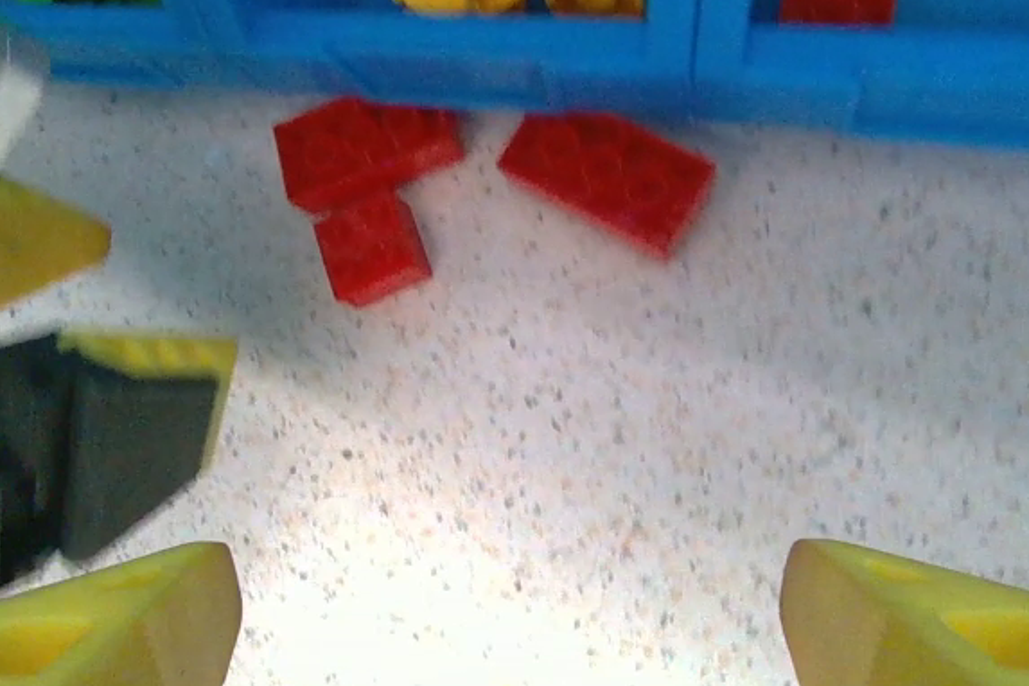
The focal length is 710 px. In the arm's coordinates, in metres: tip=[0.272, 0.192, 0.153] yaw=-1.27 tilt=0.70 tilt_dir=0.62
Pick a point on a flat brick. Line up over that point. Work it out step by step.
Flat brick: pixel (607, 176)
Where the gripper would land: (620, 506)
Error right in the image: about 0.003 m
Error up in the image: about 0.104 m
Image right, in the arm's axes = (cos(yaw), sin(yaw)) = (cos(-1.27), sin(-1.27)) = (0.296, -0.955)
Image up, in the arm's axes = (-sin(yaw), cos(yaw)) = (0.955, 0.296)
Move = error right * image right + error up * image up = 0.003 * (0.296, -0.955) + 0.104 * (0.955, 0.296) = (0.100, 0.028) m
Goal = tip + move = (0.272, 0.192) + (0.100, 0.028) = (0.372, 0.220) m
Length of the move = sqrt(0.100^2 + 0.028^2) = 0.104 m
Lined up before moving (within 0.02 m)? 0.104 >= 0.02, so no
